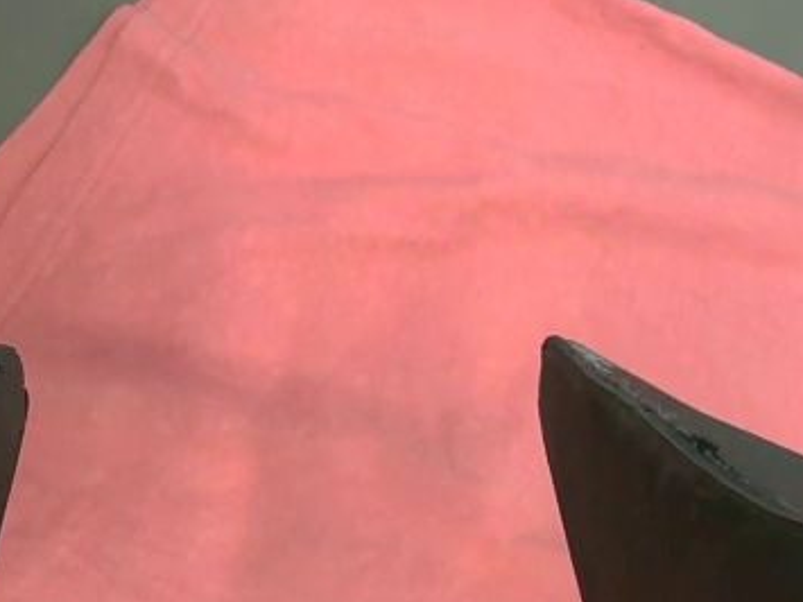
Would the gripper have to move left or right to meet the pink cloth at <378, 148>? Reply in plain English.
For alignment with the pink cloth at <378, 148>, the direction of travel is right.

